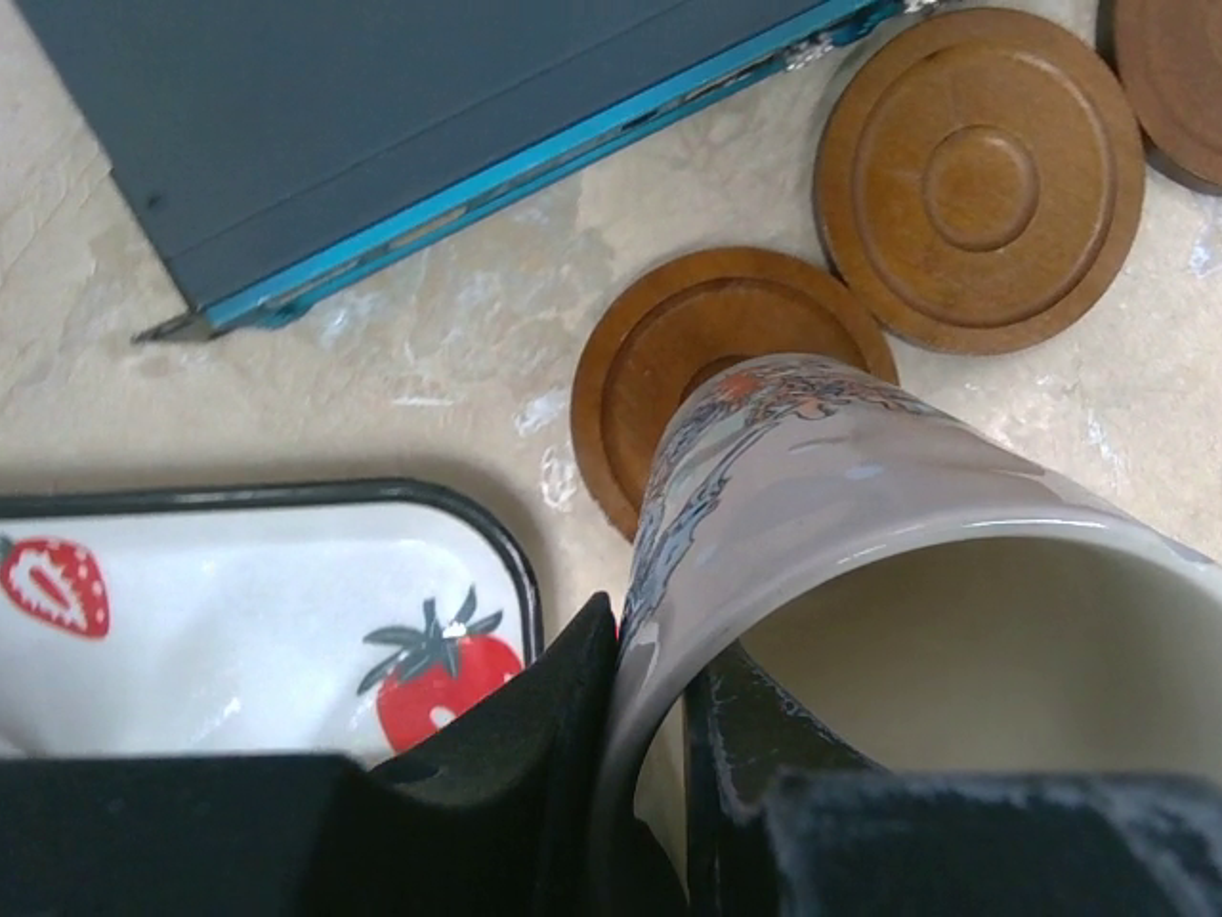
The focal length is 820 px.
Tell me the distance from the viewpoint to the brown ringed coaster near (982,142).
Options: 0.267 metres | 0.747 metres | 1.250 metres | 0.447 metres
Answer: 0.267 metres
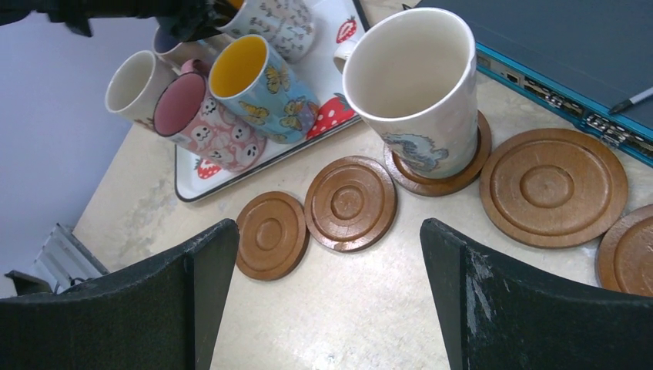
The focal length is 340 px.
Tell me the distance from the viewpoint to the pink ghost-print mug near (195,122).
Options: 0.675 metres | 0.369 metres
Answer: 0.369 metres
